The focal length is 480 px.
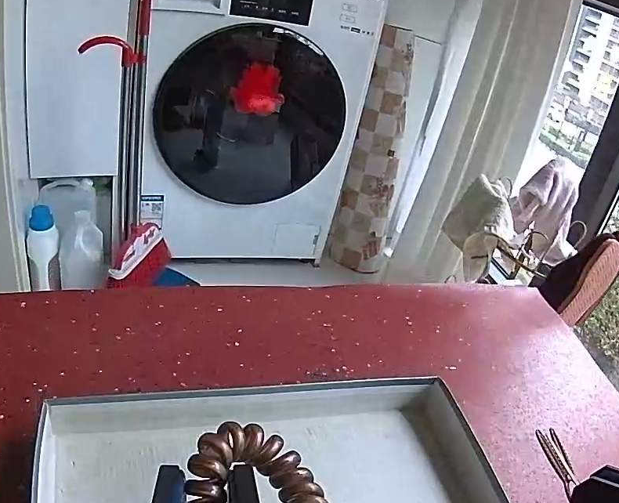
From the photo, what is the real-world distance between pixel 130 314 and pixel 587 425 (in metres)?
0.465

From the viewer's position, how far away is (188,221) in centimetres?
130.3

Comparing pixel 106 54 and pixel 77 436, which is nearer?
pixel 77 436

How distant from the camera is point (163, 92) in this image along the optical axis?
1.076 metres

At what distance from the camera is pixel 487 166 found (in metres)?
1.207

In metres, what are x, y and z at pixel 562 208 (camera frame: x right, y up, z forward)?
(0.539, 0.116, 0.927)

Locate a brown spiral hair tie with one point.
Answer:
(285,486)

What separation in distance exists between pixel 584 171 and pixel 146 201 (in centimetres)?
116.7

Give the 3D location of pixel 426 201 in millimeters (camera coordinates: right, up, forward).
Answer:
(341, 152, 1377)

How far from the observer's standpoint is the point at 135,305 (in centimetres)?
40.0

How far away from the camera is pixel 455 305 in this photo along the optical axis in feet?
1.748

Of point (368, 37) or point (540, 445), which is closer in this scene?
point (540, 445)

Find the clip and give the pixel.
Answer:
(559, 463)

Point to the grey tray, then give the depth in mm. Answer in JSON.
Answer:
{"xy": [497, 502], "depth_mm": 285}

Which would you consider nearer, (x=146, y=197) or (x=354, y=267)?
(x=146, y=197)

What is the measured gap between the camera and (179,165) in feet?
3.931

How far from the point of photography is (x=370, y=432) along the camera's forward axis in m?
0.341

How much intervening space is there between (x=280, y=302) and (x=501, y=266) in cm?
72.9

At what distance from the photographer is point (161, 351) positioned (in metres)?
0.361

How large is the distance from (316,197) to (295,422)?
3.661 ft
